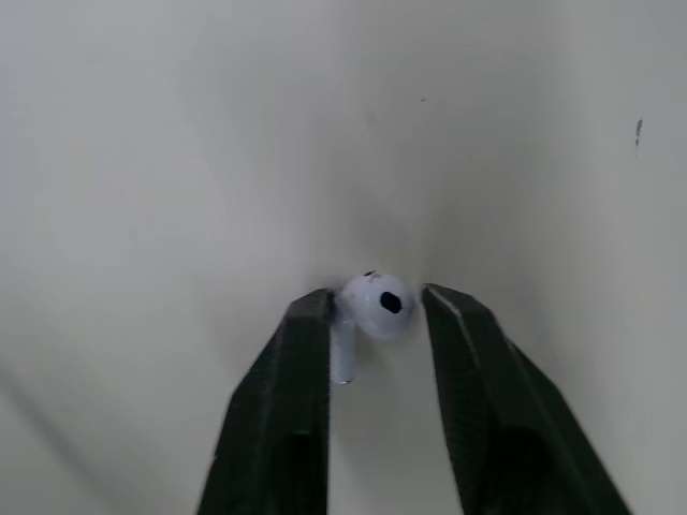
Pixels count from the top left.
Query: What is the depth value of pixel 295,177? Tell me briefly.
Result: Judging by eye, pixel 295,177 is 0.093 m from the camera.
Query: How far do you reckon pixel 368,258 is from pixel 295,177? Tell me briefly.
Result: Straight-line distance, pixel 368,258 to pixel 295,177: 0.025 m.
Query: Calculate the distance from pixel 74,458 to pixel 242,290. Tell me briefly.
Result: Pixel 74,458 and pixel 242,290 are 0.064 m apart.
Query: Pixel 337,150 is how far from the camera? Tell me briefly.
Result: Judging by eye, pixel 337,150 is 0.092 m from the camera.
